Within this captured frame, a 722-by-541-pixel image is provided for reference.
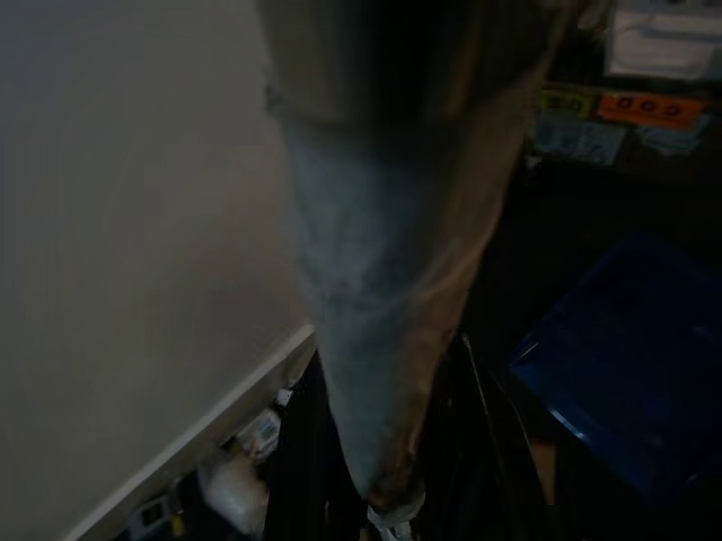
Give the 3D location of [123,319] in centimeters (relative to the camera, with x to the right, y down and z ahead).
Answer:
(-22.1, 4.4, 41.4)

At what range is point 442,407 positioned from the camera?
0.077 m

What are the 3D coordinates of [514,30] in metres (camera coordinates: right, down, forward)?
(0.014, -0.022, 0.040)

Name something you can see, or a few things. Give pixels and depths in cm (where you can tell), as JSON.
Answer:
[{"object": "pale handle", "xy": [372, 339], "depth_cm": 6.2}, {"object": "dustpan", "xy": [632, 361]}]

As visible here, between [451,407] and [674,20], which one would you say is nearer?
[451,407]

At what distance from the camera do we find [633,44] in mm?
580

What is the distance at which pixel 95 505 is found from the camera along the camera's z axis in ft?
1.969

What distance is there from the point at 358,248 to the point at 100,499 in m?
0.717

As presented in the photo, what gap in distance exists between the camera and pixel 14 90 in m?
0.252

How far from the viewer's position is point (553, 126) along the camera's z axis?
65.4cm

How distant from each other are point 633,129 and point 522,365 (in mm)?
352

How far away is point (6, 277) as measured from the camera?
1.055 ft

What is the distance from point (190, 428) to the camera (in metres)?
0.616

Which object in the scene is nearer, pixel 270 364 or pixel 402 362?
pixel 402 362

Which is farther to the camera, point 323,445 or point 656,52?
point 656,52

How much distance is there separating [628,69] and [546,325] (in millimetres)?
356

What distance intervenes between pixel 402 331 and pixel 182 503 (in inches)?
27.98

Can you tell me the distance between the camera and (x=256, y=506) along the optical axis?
57.4 cm
